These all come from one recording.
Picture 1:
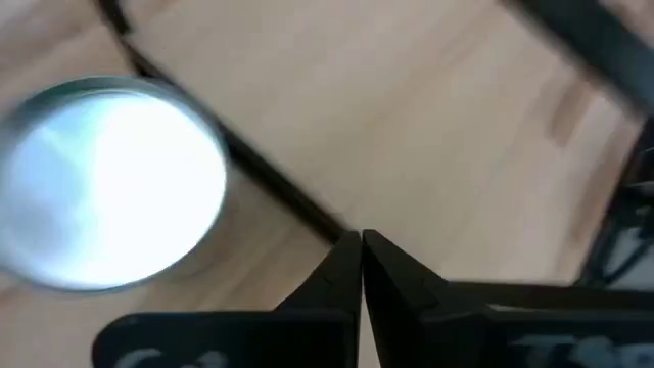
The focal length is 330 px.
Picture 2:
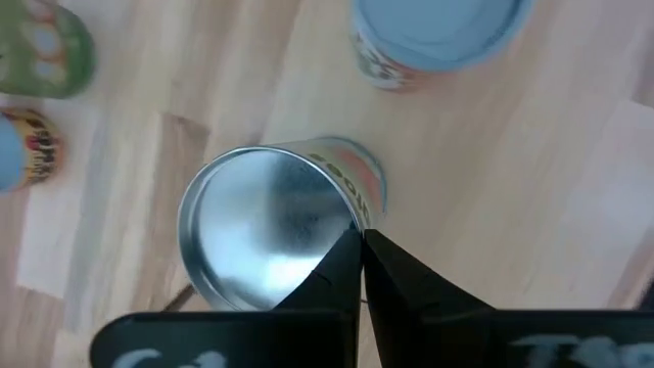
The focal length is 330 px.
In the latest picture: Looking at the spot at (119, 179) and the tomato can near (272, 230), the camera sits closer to the tomato can near (272, 230).
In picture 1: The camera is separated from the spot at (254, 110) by 181 millimetres.
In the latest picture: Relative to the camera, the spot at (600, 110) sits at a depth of 238 millimetres.
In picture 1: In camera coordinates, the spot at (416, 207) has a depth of 193 millimetres.
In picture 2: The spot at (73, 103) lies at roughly 256 millimetres from the camera.
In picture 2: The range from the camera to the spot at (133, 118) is 257 millimetres.
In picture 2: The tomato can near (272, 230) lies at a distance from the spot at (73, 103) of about 232 millimetres.
